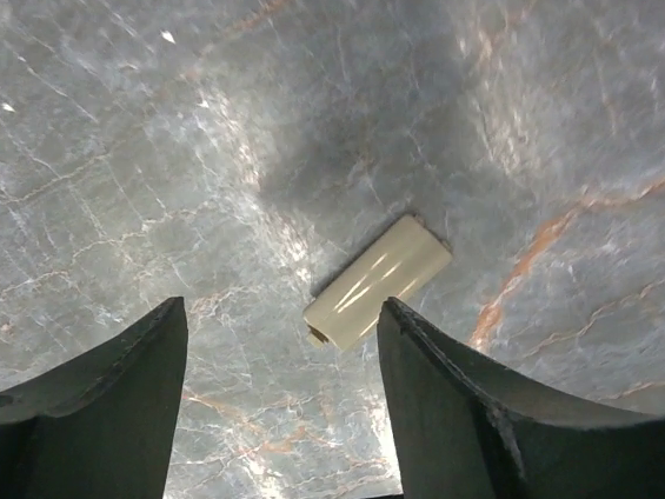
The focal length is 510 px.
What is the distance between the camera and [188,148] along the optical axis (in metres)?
0.179

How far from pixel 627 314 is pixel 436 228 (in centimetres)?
7.4

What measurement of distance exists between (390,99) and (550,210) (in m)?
0.064

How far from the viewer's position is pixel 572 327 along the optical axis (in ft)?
0.627

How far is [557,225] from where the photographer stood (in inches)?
6.90

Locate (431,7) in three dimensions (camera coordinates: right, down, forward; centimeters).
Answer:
(2.9, -7.1, 15.2)

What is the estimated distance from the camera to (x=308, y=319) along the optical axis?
0.631 feet

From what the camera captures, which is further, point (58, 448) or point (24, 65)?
point (24, 65)

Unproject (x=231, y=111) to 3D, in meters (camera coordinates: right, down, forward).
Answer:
(-0.035, -0.047, 0.172)

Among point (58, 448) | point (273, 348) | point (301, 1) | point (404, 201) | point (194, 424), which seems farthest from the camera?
point (194, 424)

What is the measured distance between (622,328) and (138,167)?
185 mm

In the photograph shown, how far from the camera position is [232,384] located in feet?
0.736

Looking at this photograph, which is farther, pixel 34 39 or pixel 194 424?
pixel 194 424

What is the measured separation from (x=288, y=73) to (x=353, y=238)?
0.061 metres

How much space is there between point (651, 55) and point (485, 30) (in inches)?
1.82

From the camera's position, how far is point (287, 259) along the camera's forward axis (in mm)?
194

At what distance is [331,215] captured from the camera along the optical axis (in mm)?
184

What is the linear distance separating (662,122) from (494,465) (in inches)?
5.29

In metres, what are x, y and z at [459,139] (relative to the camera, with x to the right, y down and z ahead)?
(0.040, -0.035, 0.167)

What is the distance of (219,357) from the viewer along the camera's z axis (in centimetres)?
21.9

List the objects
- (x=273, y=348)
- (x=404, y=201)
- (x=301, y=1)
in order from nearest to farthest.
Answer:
(x=301, y=1) < (x=404, y=201) < (x=273, y=348)

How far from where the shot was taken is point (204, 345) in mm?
217

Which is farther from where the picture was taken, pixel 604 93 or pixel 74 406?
pixel 604 93
